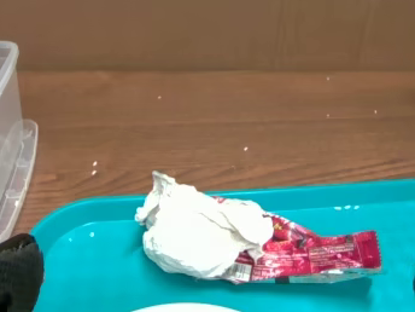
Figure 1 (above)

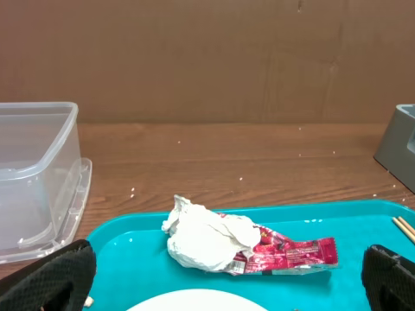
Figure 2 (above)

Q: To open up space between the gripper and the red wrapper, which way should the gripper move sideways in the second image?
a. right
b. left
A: b.
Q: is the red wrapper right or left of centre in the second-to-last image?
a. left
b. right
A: b.
